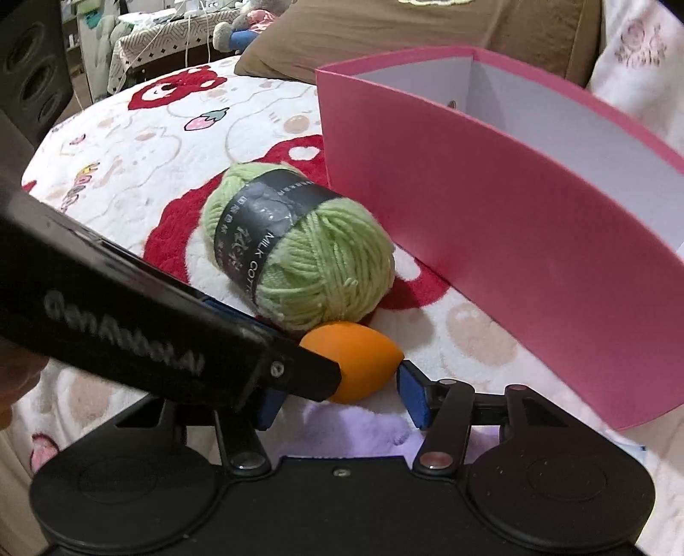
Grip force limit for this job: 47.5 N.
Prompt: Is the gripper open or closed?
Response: Partly open, around an orange object

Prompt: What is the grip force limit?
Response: 47.5 N

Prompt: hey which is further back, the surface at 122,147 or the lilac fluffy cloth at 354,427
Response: the surface at 122,147

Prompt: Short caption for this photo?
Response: Gripper at work on a patterned bed

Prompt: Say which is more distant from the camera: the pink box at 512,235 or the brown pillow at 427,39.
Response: the brown pillow

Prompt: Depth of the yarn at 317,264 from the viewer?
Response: roughly 14.1 cm

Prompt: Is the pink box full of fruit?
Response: No, not that can be seen.

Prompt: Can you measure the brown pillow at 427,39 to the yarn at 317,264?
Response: roughly 34.8 cm

